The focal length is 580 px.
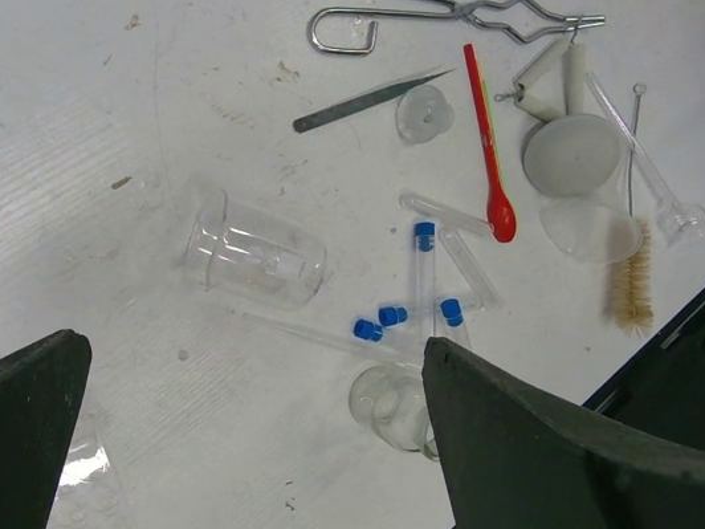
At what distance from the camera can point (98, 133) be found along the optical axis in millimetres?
313

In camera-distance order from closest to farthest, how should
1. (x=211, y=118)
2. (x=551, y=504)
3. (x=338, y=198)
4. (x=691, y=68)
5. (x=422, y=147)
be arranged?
(x=551, y=504) < (x=211, y=118) < (x=338, y=198) < (x=422, y=147) < (x=691, y=68)

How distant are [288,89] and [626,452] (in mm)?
327

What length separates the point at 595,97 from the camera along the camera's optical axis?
48.8 centimetres

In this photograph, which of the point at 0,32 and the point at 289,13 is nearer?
the point at 0,32

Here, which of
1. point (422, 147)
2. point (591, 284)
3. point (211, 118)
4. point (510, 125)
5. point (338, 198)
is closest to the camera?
point (211, 118)

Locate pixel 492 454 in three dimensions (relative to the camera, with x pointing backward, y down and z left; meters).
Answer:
(-0.105, 0.034, -0.024)

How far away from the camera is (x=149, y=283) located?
0.33m

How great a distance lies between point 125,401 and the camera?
32.7cm

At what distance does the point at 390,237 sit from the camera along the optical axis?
16.04 inches

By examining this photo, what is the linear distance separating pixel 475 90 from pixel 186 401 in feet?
0.97

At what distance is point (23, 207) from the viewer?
0.30 m

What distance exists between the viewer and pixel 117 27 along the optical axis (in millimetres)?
315

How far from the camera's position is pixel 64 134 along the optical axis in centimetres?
30.4

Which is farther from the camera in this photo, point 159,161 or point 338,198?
point 338,198

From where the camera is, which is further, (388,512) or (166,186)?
(388,512)

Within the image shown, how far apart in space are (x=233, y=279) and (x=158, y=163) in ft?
0.28

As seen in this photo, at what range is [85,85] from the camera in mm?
308

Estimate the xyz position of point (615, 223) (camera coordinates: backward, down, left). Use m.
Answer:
(-0.502, -0.033, -0.212)

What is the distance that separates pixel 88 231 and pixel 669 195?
478 millimetres

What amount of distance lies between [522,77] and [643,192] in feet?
0.52

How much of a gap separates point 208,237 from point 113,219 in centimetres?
5.8

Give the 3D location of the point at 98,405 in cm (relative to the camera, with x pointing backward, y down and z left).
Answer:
(-32.0, 8.3, 15.0)
